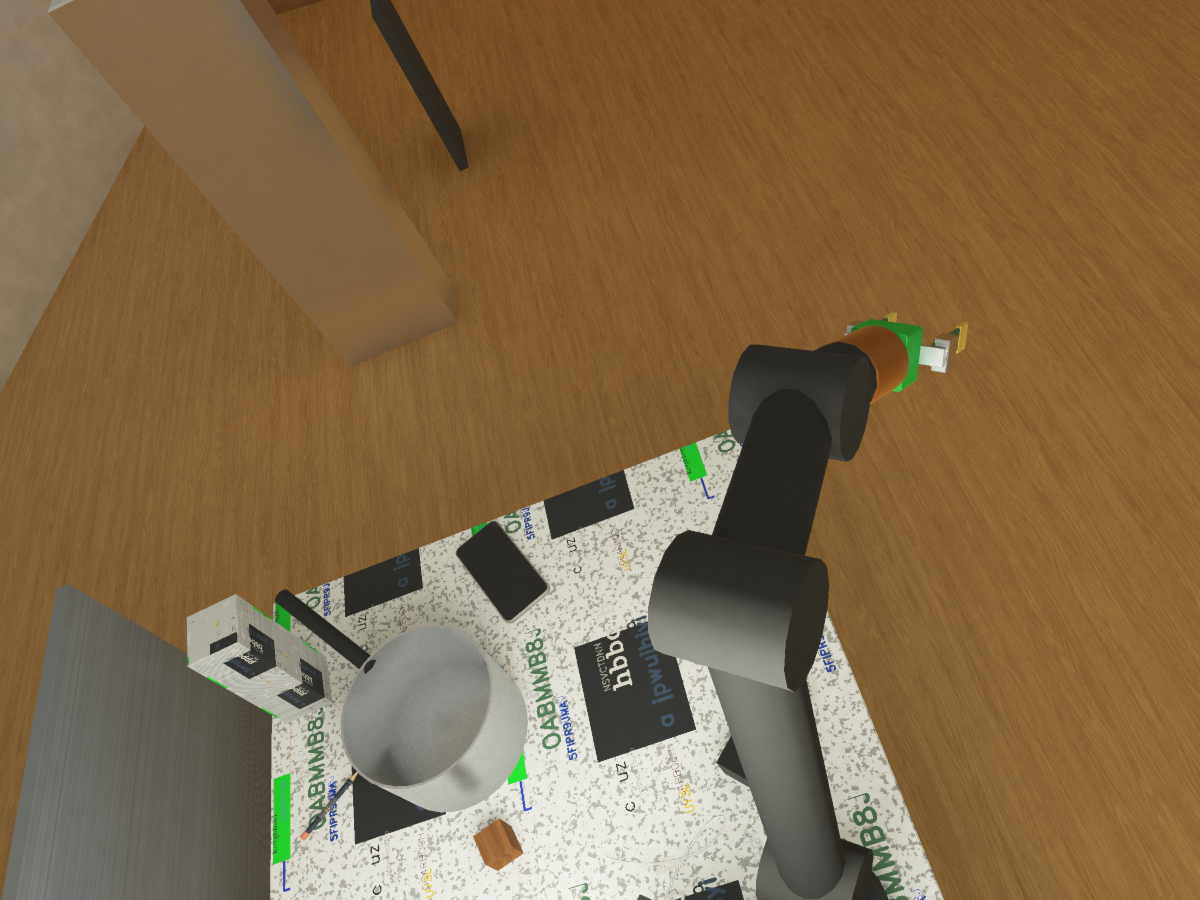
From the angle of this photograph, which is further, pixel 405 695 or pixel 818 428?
pixel 405 695

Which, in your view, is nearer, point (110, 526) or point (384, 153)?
point (110, 526)

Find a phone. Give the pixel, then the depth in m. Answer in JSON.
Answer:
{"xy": [502, 572], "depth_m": 1.342}

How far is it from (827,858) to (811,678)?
37.8 cm

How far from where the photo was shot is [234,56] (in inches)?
77.22

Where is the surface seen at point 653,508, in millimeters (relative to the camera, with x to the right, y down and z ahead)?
(74, 80, 1328)

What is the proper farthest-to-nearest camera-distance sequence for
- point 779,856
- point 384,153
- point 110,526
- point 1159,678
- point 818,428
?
1. point 384,153
2. point 110,526
3. point 1159,678
4. point 779,856
5. point 818,428

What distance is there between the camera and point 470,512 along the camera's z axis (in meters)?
2.25

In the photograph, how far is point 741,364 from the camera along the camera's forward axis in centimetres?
68.2

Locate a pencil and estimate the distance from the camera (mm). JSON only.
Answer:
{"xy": [327, 807], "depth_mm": 1230}

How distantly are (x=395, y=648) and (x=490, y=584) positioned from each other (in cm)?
17.1

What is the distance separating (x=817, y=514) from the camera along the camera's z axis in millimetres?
1948

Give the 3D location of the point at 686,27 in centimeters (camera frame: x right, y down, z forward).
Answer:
(27.4, -133.7, 305.6)

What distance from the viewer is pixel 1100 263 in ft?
6.75

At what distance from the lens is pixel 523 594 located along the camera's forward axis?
1.31m

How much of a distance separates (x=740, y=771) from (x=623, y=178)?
2.03 meters

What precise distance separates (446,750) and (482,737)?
14.5cm

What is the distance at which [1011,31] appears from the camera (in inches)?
100.35

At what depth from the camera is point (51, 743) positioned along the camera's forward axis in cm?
121.3
